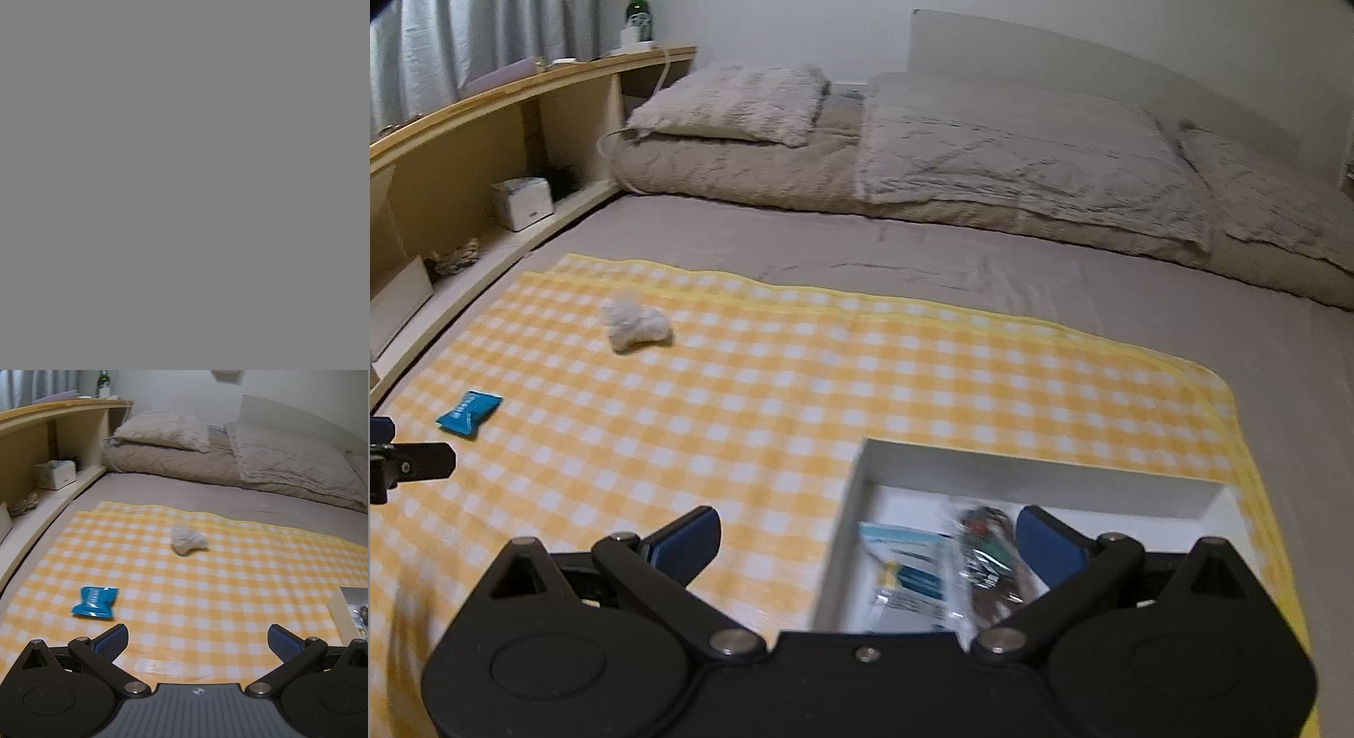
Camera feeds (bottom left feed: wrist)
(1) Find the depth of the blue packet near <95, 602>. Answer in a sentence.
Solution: In this image, the depth of the blue packet near <95, 602> is roughly 28.0 centimetres.
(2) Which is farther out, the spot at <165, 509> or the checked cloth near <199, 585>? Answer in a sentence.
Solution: When the spot at <165, 509> and the checked cloth near <199, 585> are compared by camera distance, the farther is the spot at <165, 509>.
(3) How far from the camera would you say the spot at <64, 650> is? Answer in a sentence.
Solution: In camera coordinates, the spot at <64, 650> has a depth of 8.3 centimetres.
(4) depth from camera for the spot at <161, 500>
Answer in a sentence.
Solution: The distance between the lens and the spot at <161, 500> is 60.3 centimetres.
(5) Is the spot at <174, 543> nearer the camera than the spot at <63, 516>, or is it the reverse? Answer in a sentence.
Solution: The nearer to the camera, of the spot at <174, 543> and the spot at <63, 516>, is the spot at <174, 543>.
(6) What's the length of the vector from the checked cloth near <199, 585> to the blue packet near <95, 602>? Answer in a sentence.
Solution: The Euclidean distance from the checked cloth near <199, 585> to the blue packet near <95, 602> measures 17.5 centimetres.
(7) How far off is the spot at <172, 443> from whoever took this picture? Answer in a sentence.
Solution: The camera depth at the spot at <172, 443> is 74.0 centimetres.
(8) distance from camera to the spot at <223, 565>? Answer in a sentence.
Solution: The distance between the camera and the spot at <223, 565> comes out to 41.3 centimetres.
